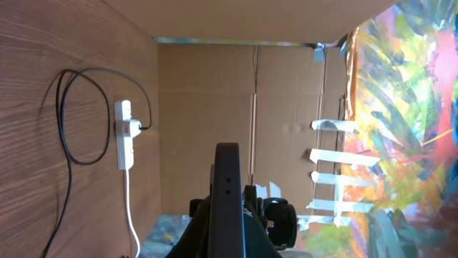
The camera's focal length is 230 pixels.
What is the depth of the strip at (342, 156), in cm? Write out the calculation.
Physical size ≈ 33.0 cm
Edge pixels: (310, 155), (379, 159)
Apparent size = √((379 - 310)² + (159 - 155)²) = 69 px
Distance = focal length · physical size / apparent size = 230 · 33.0 / 69 = 110.0 cm
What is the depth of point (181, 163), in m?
1.102
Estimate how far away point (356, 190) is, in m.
1.108
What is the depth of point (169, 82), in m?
1.046
